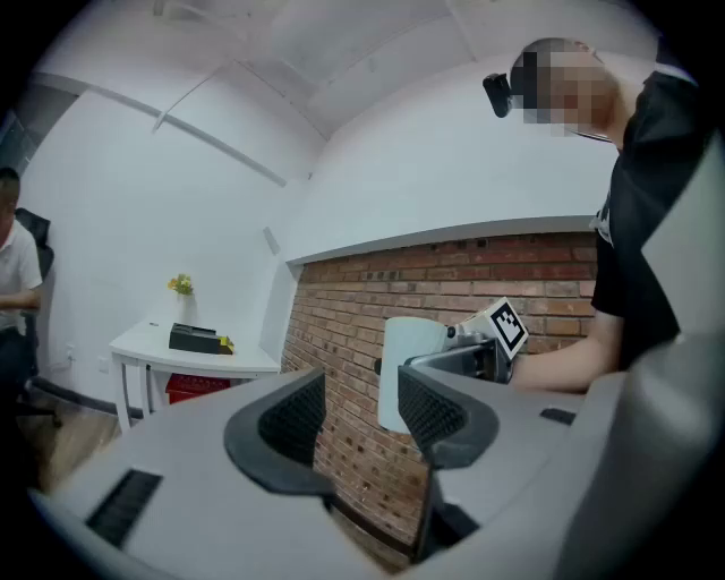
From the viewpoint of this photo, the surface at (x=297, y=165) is 1335 mm away.
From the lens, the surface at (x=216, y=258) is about 980 mm away.
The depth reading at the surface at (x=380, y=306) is 751 mm.
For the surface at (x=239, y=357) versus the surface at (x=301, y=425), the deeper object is the surface at (x=239, y=357).
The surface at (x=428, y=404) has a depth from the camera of 67 mm.
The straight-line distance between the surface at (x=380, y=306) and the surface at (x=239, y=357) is 769 mm.
